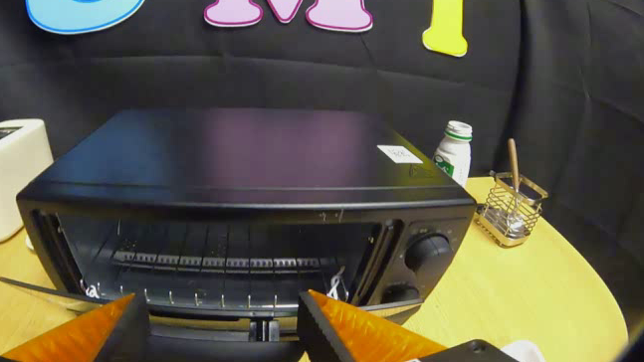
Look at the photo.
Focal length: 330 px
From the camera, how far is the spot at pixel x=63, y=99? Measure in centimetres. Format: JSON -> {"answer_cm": 49.0}
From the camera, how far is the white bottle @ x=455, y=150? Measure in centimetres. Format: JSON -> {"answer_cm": 42.6}
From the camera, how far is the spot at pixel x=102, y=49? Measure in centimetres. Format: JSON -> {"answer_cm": 48.0}
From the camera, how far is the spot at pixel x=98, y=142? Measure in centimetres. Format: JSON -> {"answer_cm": 23.3}
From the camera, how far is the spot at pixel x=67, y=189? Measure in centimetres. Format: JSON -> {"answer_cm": 16.1}
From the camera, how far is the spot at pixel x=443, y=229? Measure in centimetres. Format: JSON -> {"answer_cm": 22.9}
